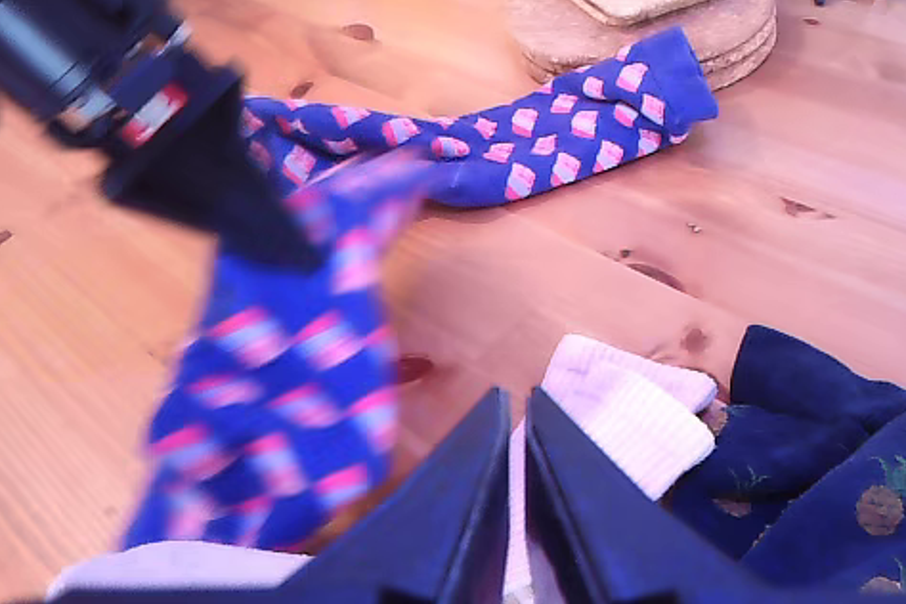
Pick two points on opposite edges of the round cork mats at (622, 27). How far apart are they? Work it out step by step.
Actual span ≈ 17.3 cm
Opposite edges: (512, 33), (773, 19)
Span in pixels = √((773 - 512)² + (33 - 19)²) = 261 px
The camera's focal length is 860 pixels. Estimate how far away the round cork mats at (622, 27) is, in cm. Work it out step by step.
Distance from the camera = focal length · actual span / span in pixels = 860 · 17.3 / 261 = 57.0 cm
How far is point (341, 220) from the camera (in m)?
0.34
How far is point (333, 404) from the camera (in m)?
0.32
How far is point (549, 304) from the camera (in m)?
0.42
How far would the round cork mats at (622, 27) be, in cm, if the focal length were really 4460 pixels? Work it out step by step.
Distance from the camera = focal length · actual span / span in pixels = 4460 · 17.3 / 261 = 295.6 cm
